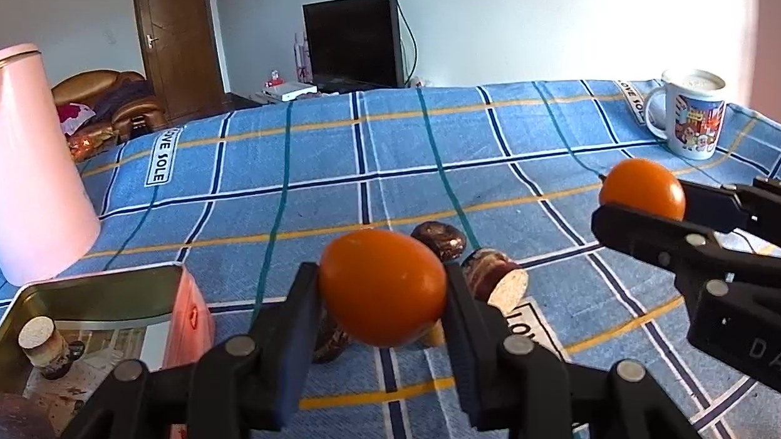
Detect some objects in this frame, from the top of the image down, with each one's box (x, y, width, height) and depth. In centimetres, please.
white printed mug: [644, 70, 83, 90], 32.5 cm
brown leather sofa: [52, 70, 116, 72], 275.2 cm

